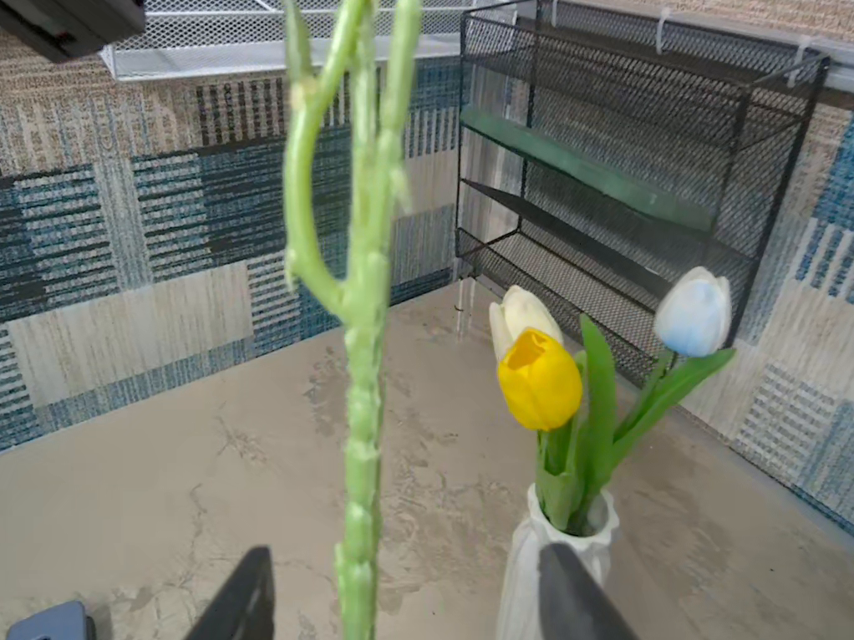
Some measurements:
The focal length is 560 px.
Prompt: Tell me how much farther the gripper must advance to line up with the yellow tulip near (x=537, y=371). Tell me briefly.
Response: Something like 12.2 cm.

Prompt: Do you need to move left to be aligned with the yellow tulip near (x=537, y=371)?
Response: No

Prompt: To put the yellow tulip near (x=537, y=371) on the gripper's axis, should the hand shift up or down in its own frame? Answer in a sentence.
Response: Move the gripper down.

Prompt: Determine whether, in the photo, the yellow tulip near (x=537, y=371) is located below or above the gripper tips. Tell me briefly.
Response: In the photo, the yellow tulip near (x=537, y=371) is above the gripper tips.

